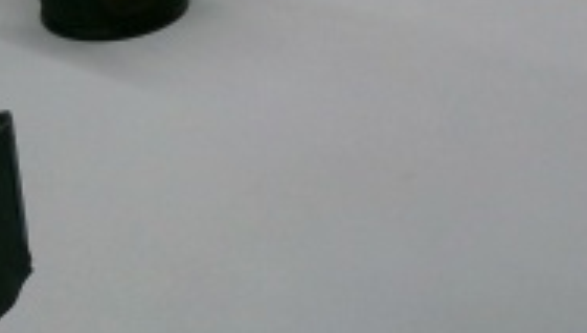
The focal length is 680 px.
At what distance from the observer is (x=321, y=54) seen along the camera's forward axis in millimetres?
337

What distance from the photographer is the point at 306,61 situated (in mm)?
332

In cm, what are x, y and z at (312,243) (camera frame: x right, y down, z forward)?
(0.6, 2.5, 23.4)

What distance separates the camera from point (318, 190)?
0.255 metres

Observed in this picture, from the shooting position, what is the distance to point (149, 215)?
0.246 meters

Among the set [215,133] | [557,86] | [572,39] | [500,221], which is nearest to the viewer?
[500,221]

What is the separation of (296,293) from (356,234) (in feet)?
0.109

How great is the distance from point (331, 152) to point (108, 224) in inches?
3.55

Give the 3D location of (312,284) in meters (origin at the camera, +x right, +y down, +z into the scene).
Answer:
(0.006, 0.037, 0.220)

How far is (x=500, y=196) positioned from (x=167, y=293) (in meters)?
0.123

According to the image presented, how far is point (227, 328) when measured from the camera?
206mm

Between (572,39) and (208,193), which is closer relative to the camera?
(208,193)

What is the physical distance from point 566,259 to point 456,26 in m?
0.166

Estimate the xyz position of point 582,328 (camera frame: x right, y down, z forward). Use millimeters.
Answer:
(84, 47, 206)

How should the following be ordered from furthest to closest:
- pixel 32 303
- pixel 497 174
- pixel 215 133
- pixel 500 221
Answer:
pixel 215 133, pixel 497 174, pixel 500 221, pixel 32 303

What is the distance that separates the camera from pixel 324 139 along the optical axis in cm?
28.0

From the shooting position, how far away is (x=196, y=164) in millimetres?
268

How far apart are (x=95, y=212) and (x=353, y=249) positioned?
0.305 ft

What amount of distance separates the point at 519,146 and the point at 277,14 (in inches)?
6.26

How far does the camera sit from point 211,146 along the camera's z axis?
278 mm

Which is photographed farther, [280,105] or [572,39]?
[572,39]

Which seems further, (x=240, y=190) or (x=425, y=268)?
(x=240, y=190)

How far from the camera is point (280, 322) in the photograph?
209 millimetres
